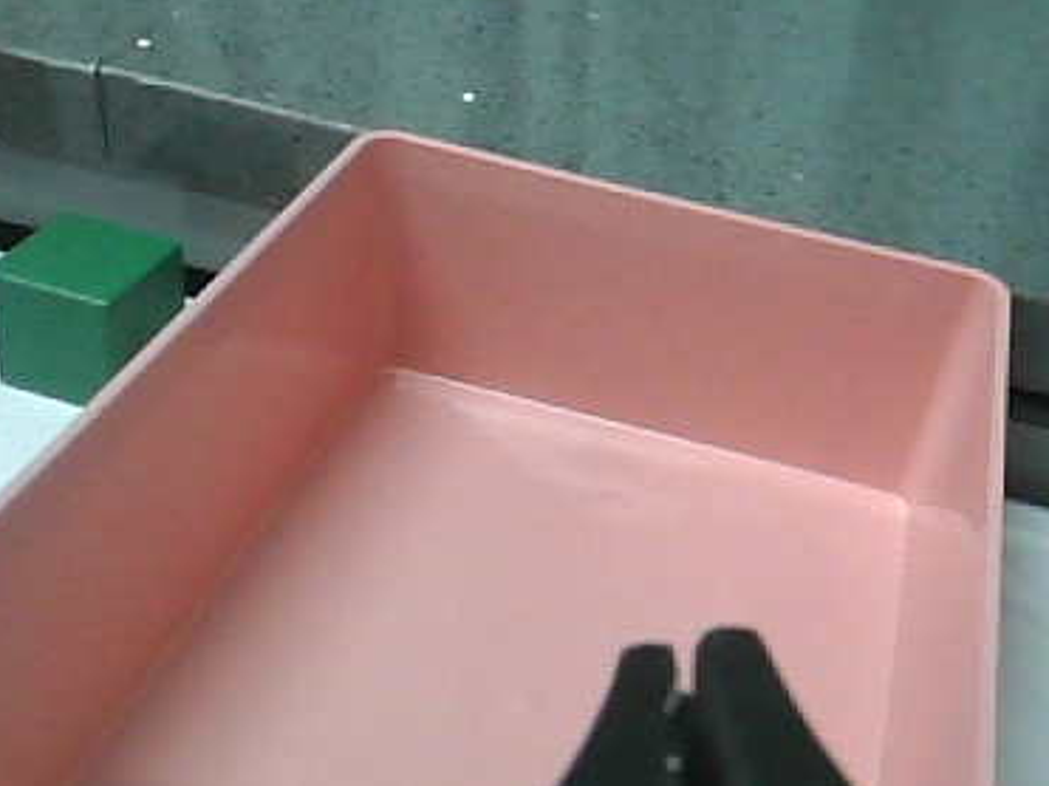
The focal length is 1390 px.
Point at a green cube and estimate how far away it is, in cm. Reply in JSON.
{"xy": [77, 298], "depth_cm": 49.3}
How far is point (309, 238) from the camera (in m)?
0.47
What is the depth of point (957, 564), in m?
0.41
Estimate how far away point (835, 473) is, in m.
0.54
